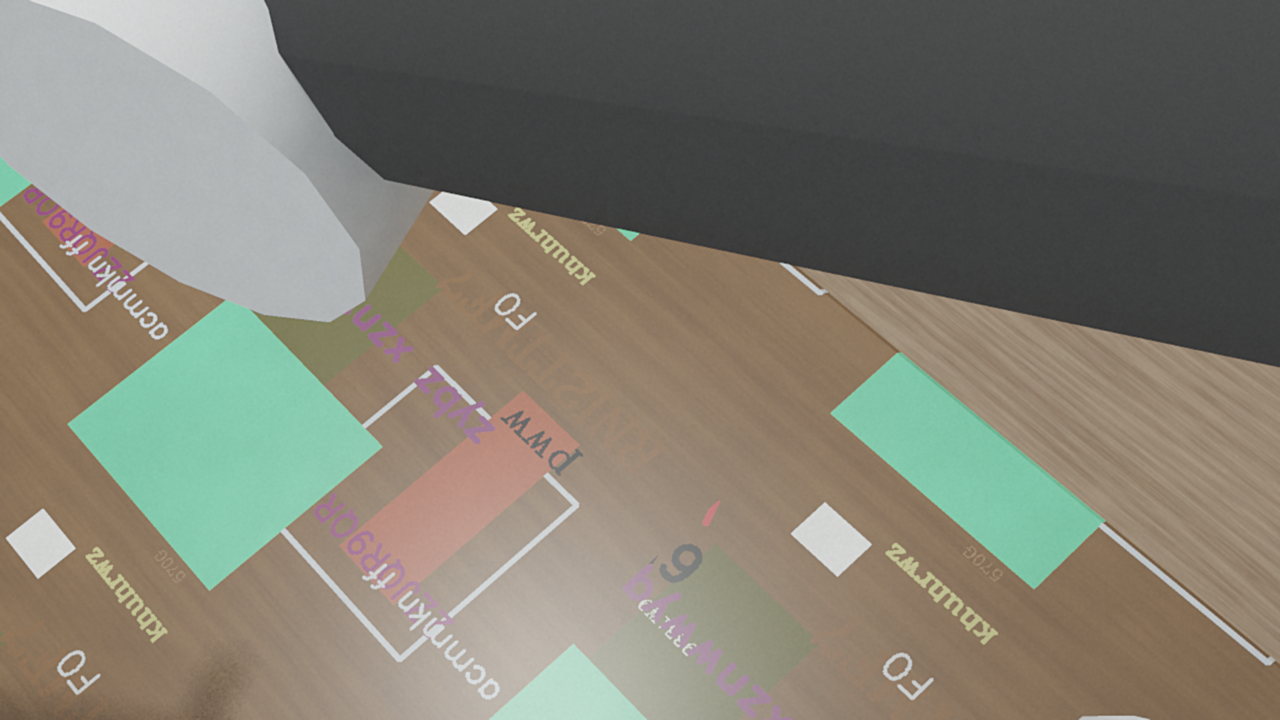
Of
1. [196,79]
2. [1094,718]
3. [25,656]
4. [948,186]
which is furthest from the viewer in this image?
[25,656]

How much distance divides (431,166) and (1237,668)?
395mm

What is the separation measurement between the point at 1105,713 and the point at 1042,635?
0.03 m

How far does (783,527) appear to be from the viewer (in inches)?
23.24

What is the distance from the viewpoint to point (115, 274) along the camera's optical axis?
0.68 m

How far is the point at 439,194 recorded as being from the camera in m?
0.67

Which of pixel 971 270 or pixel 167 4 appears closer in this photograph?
pixel 971 270

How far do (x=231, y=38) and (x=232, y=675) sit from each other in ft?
1.28

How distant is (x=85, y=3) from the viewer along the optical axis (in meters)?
0.23

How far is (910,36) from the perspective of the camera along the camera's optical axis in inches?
6.59

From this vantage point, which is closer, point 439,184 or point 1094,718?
point 439,184

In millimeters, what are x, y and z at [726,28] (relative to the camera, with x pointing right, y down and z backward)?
(9, -34, -183)

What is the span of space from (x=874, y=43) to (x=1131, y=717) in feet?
0.89

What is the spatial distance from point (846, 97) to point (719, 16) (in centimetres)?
1.8

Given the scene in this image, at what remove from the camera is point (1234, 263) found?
154mm

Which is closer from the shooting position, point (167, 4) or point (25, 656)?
point (167, 4)

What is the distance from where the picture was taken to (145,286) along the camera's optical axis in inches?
26.38

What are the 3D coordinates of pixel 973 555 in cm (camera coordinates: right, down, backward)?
(10.7, 6.3, -57.7)

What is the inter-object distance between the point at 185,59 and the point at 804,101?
93 mm

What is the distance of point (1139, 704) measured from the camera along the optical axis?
54.7 centimetres

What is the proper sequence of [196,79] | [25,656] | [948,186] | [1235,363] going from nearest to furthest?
1. [948,186]
2. [196,79]
3. [25,656]
4. [1235,363]

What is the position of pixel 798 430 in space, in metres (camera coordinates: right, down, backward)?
(0.053, 0.024, -0.607)

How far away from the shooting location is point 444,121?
0.22 meters
